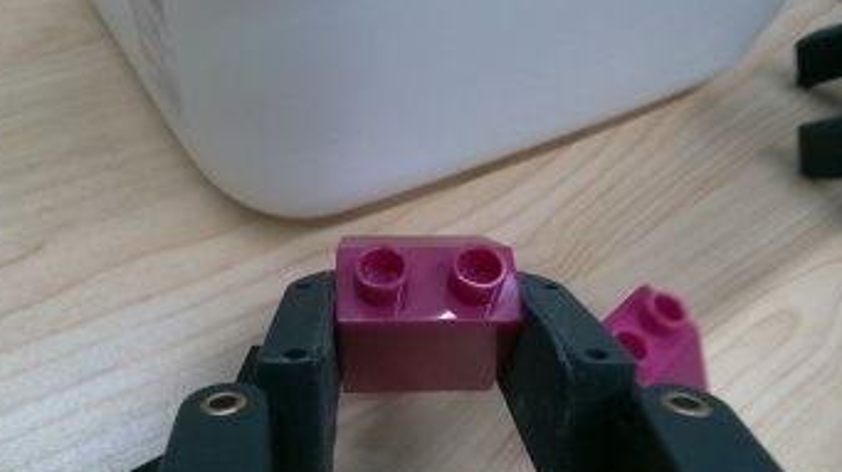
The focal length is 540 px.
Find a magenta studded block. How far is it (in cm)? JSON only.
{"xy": [428, 290], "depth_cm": 9.2}
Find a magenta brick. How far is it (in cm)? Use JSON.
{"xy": [650, 322], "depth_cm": 11.9}
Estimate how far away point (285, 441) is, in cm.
7.5
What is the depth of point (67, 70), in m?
0.181
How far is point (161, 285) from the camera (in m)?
0.140
